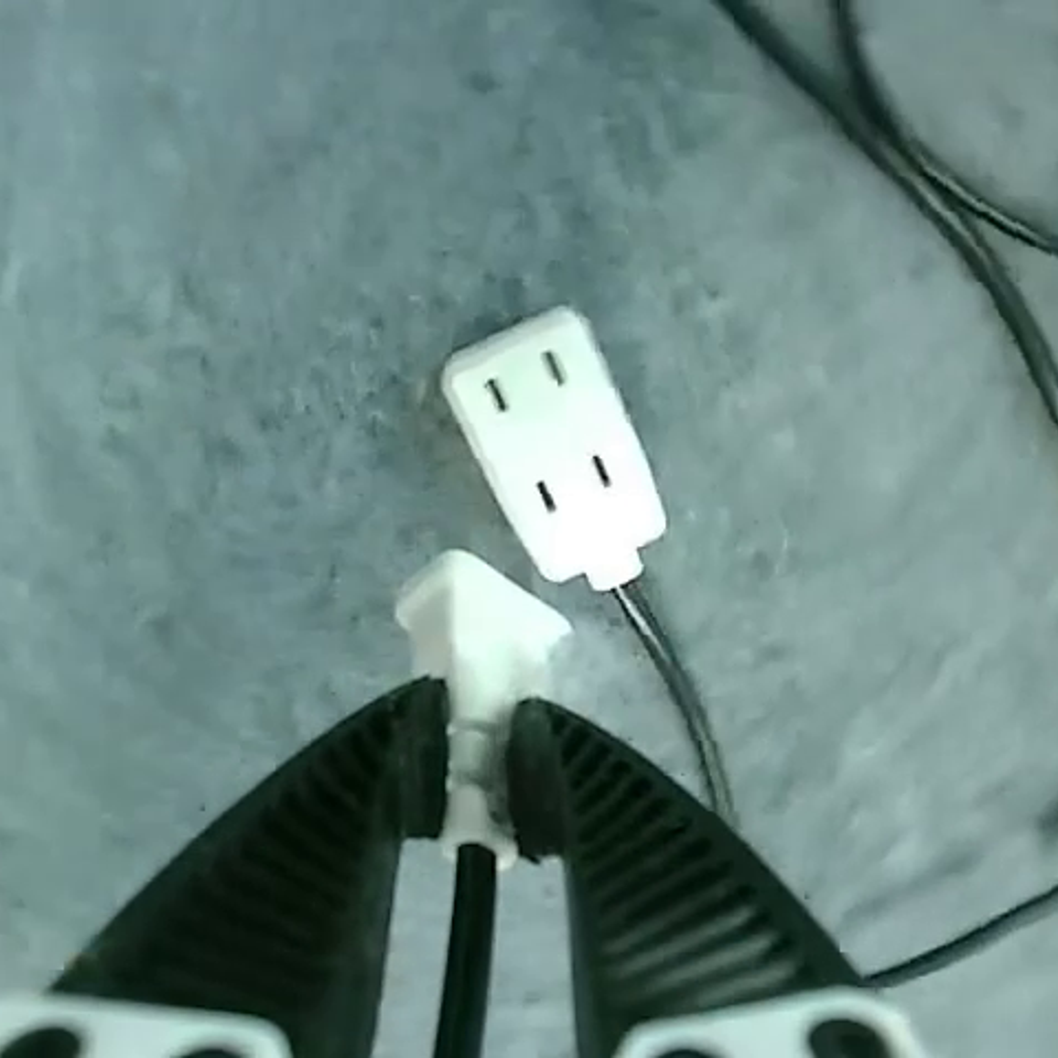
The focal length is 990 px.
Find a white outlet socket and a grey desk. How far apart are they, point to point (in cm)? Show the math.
White outlet socket: at (556, 452), depth ≈ 19.0 cm
Grey desk: at (84, 331), depth ≈ 19.5 cm
Offset in the image plane ≈ 9.5 cm
Depth offset = 19.5 - 19.0 = 0.5 cm
Distance = √(offset in the image plane² + depth offset²) = √(9.5² + 0.5²) = 9.5 cm
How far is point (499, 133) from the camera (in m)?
0.20
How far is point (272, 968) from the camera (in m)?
0.08
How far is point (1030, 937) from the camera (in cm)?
24.6
